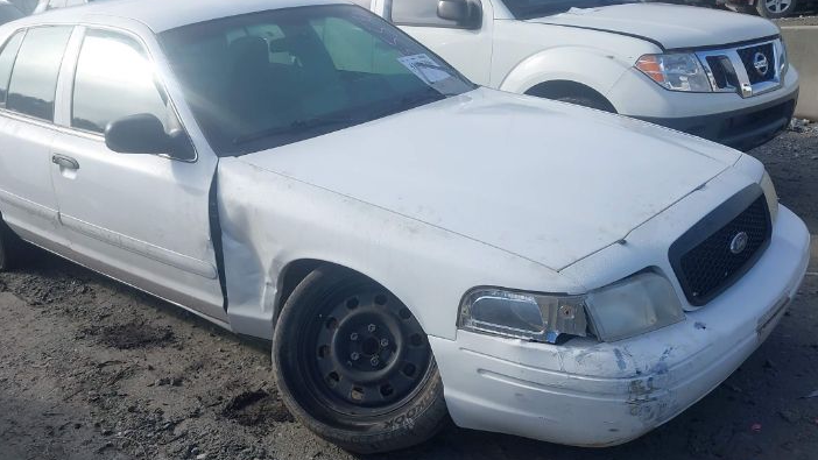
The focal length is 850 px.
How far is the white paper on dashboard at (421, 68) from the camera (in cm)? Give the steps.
Edges: (399, 57), (451, 78)
Real size ~ 28.9 cm
Size in pixels = sqrt((451 - 399)**2 + (78 - 57)**2) = 56 px
Distance from the camera = focal length * real size / size in pixels = 850 * 28.9 / 56 = 438.7 cm
